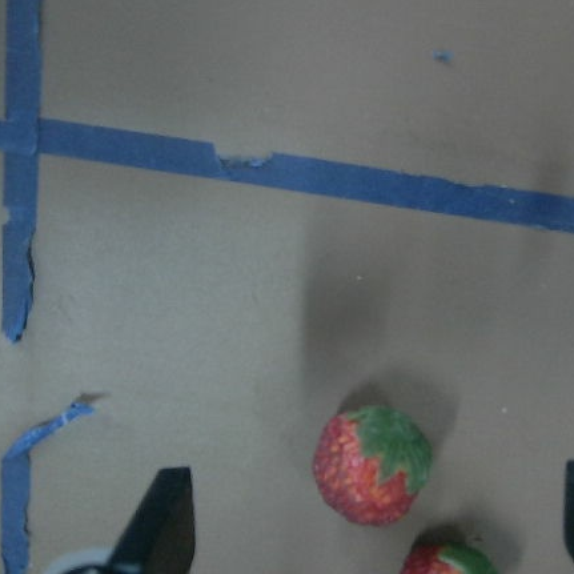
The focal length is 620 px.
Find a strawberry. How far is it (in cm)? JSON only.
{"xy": [372, 457], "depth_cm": 16.7}
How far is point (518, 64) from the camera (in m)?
0.16
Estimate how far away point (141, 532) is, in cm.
11.7
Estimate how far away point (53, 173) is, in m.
0.17
